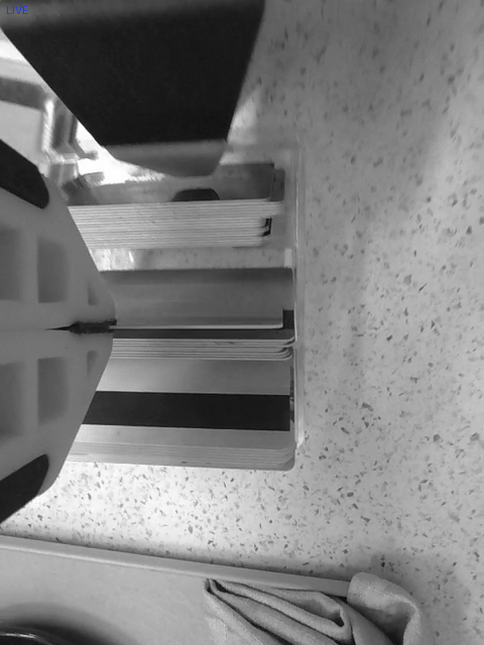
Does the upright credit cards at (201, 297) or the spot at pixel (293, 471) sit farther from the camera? spot at pixel (293, 471)
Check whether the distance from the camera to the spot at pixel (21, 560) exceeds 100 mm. Yes
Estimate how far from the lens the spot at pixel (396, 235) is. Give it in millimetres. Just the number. 174
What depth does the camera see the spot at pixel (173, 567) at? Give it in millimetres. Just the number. 204
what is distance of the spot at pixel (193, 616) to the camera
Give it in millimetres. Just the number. 219
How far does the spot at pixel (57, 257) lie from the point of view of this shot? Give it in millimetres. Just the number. 71
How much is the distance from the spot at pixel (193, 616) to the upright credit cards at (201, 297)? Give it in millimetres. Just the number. 194
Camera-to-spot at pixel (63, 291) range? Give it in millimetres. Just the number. 71
